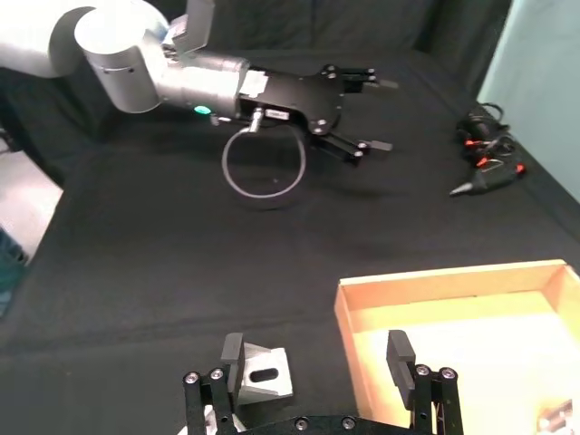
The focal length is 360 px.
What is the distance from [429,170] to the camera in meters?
0.452

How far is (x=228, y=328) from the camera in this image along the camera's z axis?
0.969 ft

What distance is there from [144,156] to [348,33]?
55.8 centimetres

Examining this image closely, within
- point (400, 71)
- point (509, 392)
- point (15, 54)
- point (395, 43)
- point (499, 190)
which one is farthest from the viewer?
point (395, 43)

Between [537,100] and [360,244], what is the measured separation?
2.439 ft

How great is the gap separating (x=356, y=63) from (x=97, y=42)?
0.492 m

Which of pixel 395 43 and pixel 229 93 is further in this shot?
pixel 395 43

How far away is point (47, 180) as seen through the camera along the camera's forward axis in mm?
1468

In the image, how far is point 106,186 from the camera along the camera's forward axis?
0.410 m

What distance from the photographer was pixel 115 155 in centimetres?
45.0

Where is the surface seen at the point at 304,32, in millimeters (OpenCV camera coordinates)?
(32, -402, 766)

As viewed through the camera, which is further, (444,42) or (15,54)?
(444,42)

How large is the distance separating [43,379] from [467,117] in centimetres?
52.9

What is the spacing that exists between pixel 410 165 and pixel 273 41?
0.483 m

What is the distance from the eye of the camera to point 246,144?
47.2cm

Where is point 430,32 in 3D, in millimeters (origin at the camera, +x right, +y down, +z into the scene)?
(323, -427, 811)

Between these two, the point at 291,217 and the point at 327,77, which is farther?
the point at 291,217

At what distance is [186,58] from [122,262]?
0.646 feet

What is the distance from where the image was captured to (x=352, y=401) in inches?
10.18

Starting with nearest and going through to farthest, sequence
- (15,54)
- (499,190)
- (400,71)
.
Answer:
(15,54)
(499,190)
(400,71)

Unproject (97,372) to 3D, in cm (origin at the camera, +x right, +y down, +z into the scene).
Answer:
(-14.5, 11.6, 26.7)

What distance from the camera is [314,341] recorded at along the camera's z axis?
11.42 inches

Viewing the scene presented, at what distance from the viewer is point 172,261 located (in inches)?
13.40
